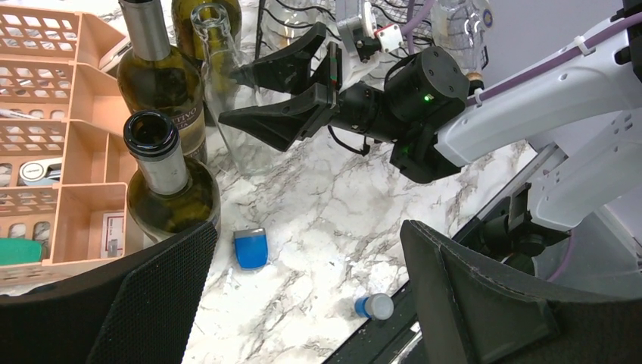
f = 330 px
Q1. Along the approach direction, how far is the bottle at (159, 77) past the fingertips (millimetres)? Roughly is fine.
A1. 180 millimetres

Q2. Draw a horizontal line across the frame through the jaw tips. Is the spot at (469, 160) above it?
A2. Yes

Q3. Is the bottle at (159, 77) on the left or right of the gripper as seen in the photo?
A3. Left

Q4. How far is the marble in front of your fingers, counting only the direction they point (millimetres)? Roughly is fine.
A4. 228 millimetres

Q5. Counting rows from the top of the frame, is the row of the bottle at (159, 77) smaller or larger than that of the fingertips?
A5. Smaller

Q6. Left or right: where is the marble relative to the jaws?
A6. Right

